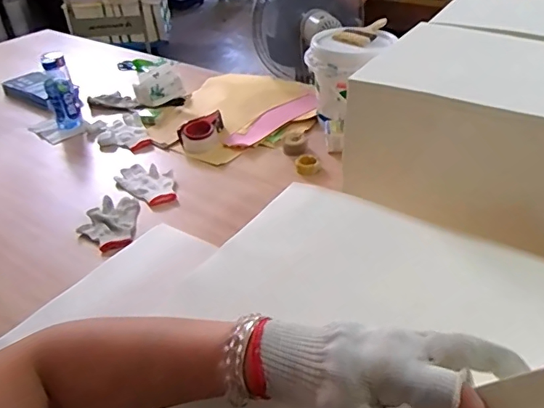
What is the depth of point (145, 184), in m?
1.21
